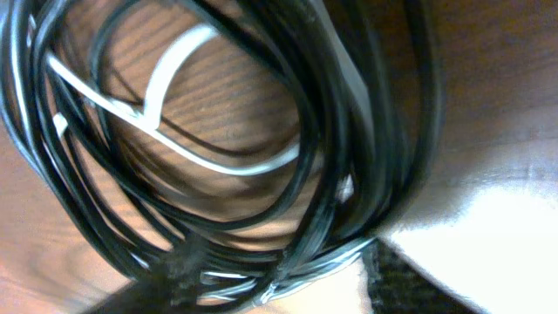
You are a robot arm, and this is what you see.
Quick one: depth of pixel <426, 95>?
2.8 inches
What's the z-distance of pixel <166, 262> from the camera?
3.3 inches
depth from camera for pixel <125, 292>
2.6 inches
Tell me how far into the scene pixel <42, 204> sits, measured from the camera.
8.2 inches
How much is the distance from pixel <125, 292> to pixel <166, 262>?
0.8 inches
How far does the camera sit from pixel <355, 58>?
2.8 inches
